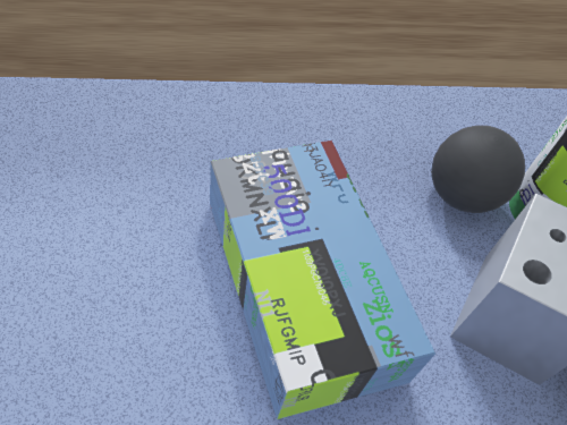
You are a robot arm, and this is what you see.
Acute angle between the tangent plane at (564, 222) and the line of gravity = 90°
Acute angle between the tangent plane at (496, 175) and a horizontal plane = 48°
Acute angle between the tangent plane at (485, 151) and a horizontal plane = 22°
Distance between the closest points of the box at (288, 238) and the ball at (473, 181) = 6.4 centimetres
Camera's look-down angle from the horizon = 53°
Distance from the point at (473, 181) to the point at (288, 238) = 12.6 centimetres
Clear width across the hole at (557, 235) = 0.9 centimetres
